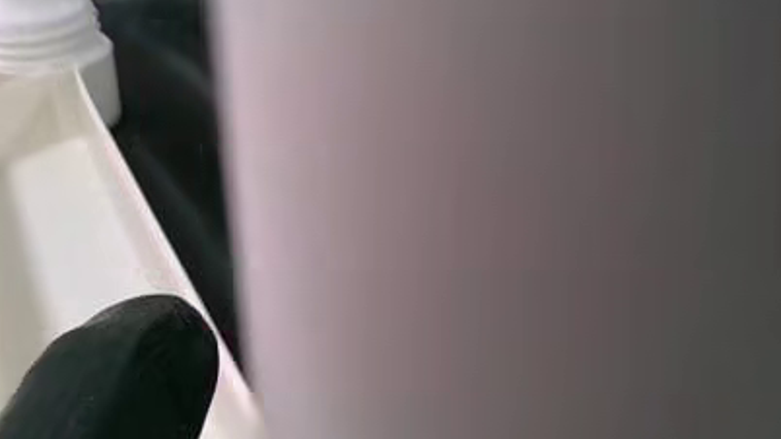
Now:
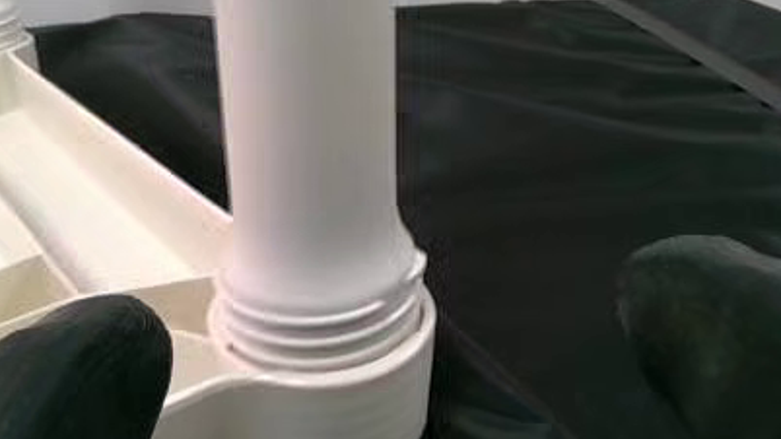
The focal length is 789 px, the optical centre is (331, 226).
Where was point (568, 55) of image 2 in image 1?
hidden
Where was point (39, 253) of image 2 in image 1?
hidden
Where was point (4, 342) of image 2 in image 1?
on the gripper
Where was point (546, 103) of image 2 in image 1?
hidden
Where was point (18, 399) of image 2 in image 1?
on the gripper
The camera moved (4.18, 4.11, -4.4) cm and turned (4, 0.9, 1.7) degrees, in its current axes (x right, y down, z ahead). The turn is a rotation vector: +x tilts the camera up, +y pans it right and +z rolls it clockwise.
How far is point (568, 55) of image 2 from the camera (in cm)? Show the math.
In image 1: hidden, so can't triangulate
Estimated depth ≈ 45.1 cm
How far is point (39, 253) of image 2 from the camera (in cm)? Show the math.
In image 1: hidden, so can't triangulate
Estimated depth ≈ 21.5 cm
